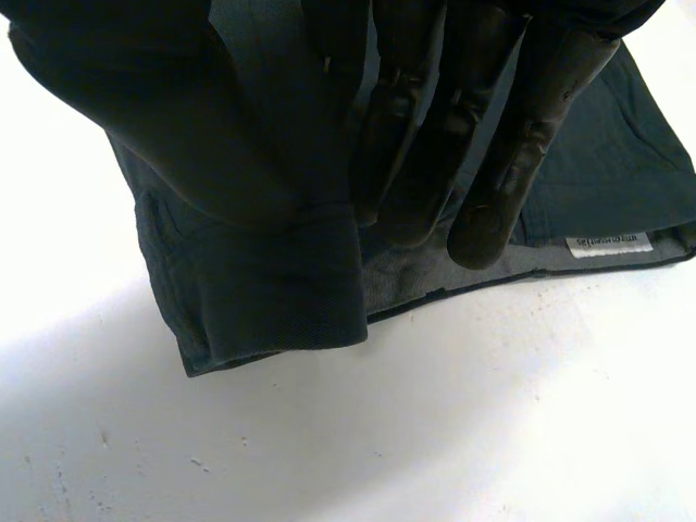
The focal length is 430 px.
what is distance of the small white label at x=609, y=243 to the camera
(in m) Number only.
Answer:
0.252
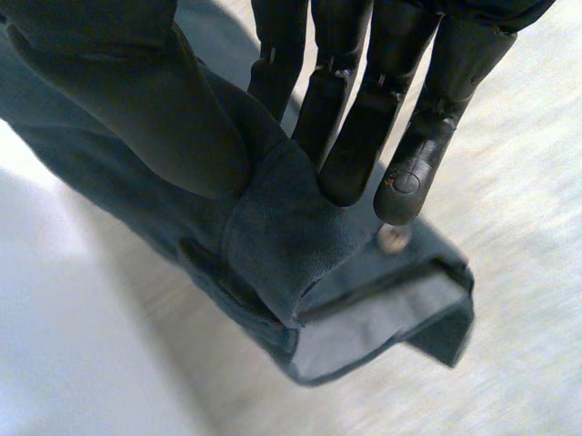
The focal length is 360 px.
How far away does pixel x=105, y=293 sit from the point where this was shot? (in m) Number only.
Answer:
0.601
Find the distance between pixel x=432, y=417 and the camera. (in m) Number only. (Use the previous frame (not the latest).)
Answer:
0.181
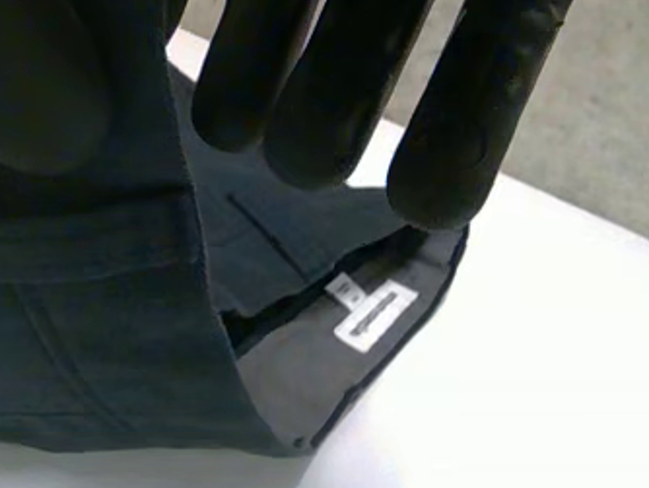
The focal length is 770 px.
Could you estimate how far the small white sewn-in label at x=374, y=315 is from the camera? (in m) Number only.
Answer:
0.371
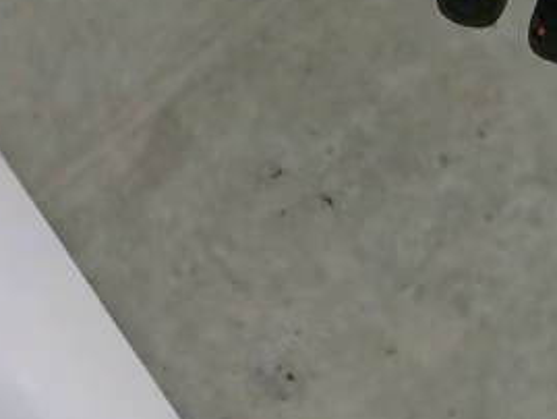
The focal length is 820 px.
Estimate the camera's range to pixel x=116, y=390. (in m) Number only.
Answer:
0.492
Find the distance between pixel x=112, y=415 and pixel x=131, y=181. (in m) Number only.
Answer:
0.177
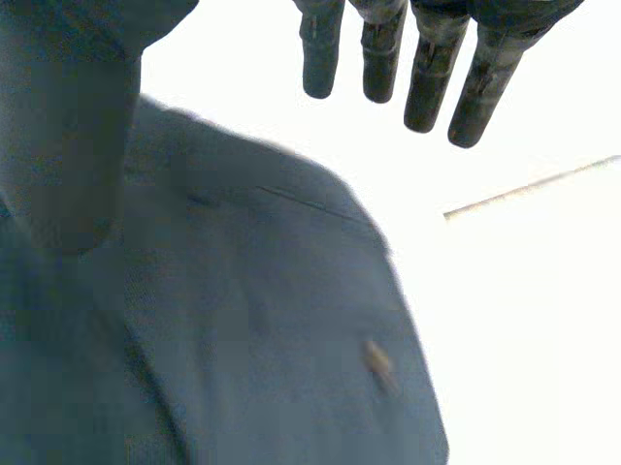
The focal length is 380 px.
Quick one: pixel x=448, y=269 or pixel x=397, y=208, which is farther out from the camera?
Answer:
pixel x=448, y=269
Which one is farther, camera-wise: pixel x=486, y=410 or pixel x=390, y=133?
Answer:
pixel x=390, y=133
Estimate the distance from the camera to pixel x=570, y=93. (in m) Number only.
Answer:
0.671
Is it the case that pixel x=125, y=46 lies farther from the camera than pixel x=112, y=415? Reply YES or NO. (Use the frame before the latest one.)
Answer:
YES.
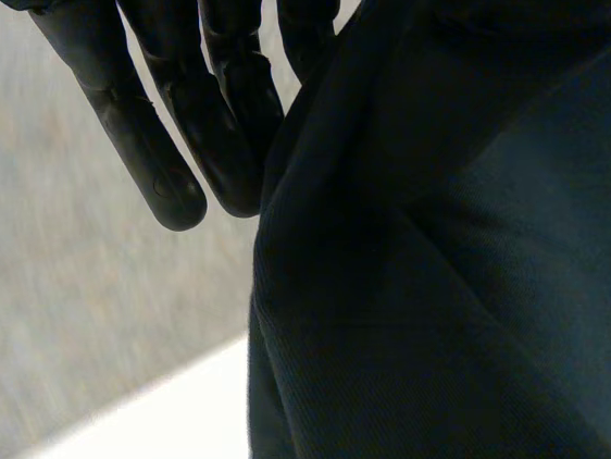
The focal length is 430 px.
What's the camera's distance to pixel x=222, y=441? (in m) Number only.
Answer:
0.485
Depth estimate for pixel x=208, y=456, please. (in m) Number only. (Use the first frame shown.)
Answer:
0.150
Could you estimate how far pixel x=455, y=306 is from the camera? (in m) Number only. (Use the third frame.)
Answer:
0.420
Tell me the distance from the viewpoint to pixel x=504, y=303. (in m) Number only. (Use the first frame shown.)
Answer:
0.216
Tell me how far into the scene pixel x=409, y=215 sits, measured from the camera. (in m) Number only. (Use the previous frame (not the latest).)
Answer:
0.671
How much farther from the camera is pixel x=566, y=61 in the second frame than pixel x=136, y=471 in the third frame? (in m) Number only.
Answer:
0.370
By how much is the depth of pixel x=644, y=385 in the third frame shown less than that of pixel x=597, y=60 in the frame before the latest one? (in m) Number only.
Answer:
0.194
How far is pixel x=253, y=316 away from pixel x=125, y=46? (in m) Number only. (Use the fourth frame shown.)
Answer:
0.214
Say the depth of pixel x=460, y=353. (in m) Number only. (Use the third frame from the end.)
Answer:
0.513
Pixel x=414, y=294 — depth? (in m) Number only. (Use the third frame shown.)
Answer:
0.400
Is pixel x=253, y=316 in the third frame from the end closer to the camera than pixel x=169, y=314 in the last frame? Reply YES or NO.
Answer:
YES.
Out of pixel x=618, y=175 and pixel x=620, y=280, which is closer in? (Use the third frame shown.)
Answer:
pixel x=620, y=280
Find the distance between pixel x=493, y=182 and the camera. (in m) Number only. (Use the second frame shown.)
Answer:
0.563
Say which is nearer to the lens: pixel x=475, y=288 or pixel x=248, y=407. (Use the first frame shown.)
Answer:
pixel x=248, y=407
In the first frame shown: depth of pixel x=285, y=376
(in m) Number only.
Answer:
0.167
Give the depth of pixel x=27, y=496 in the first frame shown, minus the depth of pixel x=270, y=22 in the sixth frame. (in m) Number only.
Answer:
-0.514
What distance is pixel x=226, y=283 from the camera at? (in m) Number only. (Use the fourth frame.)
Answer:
0.551
